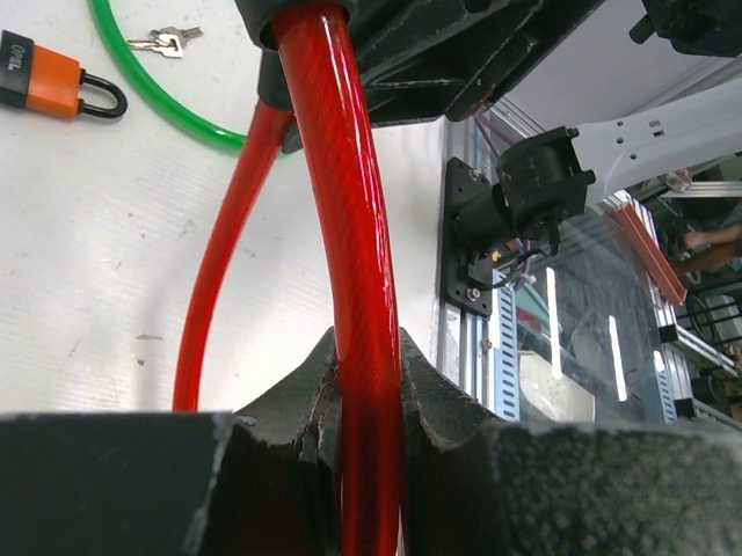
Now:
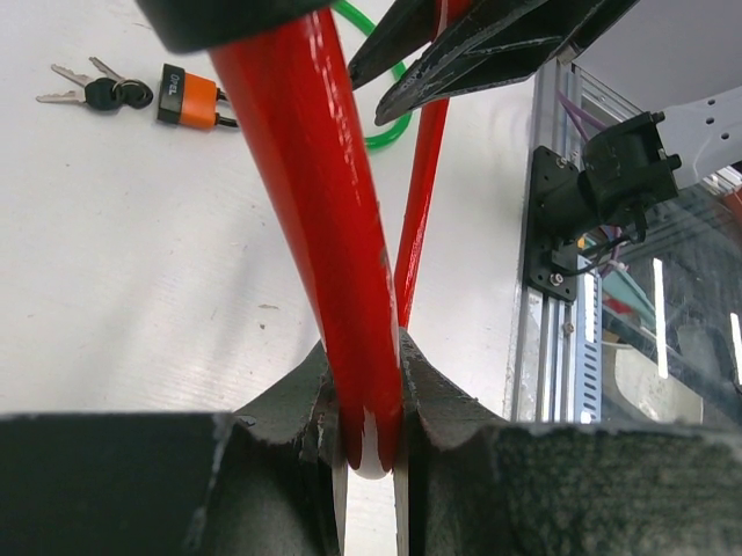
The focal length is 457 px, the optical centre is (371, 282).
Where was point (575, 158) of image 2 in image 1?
[487, 170]
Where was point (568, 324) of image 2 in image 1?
[486, 341]
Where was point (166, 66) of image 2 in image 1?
[6, 34]
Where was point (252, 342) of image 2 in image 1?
[127, 382]
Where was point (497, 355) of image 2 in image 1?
hidden
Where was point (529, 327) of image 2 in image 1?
[448, 345]
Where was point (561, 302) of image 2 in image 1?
[478, 318]
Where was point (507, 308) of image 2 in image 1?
[425, 326]
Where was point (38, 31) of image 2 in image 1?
out of view
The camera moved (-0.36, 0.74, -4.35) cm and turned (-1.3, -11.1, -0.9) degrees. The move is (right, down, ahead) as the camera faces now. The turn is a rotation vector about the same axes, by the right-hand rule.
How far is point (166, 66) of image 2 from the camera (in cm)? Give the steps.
In image 1: (6, 34)
Lens distortion: small
Corrected for the turn = (6, 34) rotated by (1.3, 11.1, 0.9) degrees = (133, 47)
Shift in x = 133 - 166 = -33 px
Pixels from centre = 133 - 371 = -238 px
Depth = (focal length * move right - pixels from centre * move ahead) / shift = (457 * (-0.36) - (-238) * (-4.35)) / (-33) = (-164.52 - 1035.3) / (-33) = -1199.82 / (-33) = 36.4 cm
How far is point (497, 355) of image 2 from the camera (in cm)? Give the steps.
In image 1: hidden, so can't triangulate
Depth ~ 43.5 cm
